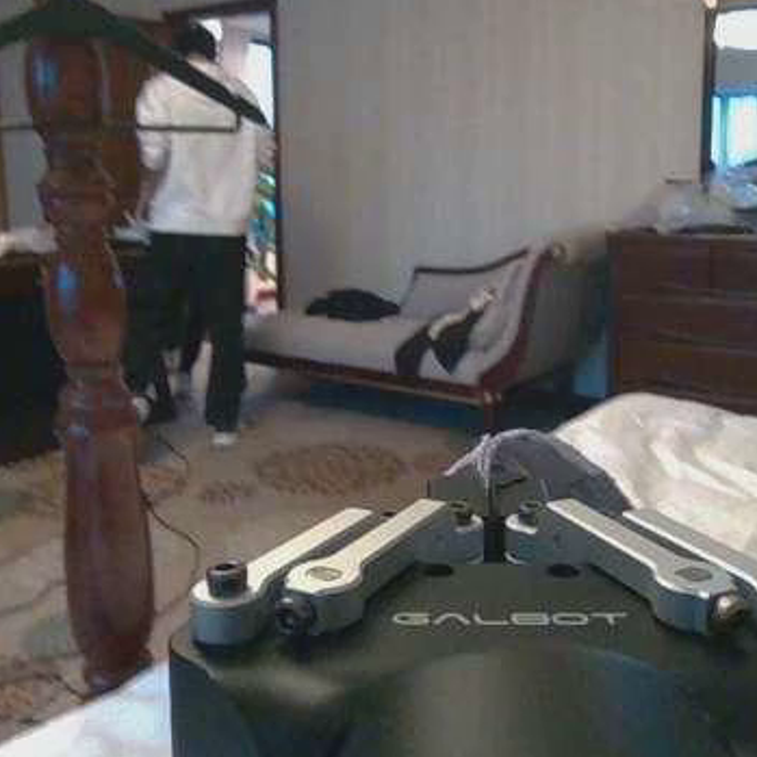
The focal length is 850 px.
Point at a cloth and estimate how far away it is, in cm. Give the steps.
Pixel: (204, 191)
Edge pixels: (142, 154), (265, 158)
Size in the image = √((265 - 142)² + (158 - 154)²) = 123 px
Actual size ≈ 48.8 cm
Depth = focal length × actual size / size in the image = 850 × 48.8 / 123 = 337.2 cm
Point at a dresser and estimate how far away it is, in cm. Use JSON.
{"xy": [697, 326], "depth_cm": 313.9}
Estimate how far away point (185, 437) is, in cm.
357.0
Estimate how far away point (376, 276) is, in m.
4.51
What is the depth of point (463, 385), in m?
3.37
